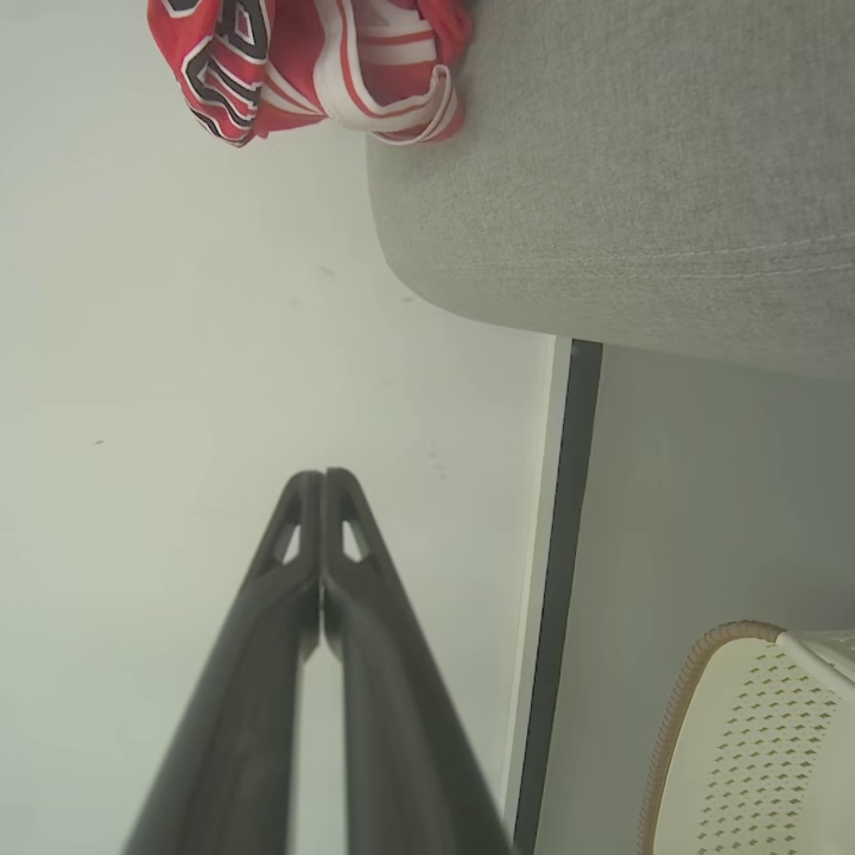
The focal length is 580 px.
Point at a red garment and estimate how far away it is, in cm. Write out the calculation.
Location: (287, 63)
Edges: (176, 73), (449, 73)
Size in pixels = 449 - 176 = 273 px
True size: about 12.5 cm
Depth = focal length * true size / size in pixels = 580 * 12.5 / 273 = 26.6 cm
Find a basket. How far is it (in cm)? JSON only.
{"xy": [852, 743], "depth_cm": 42.8}
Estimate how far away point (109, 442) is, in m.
0.64
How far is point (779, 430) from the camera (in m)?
0.49
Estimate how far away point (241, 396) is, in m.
0.66
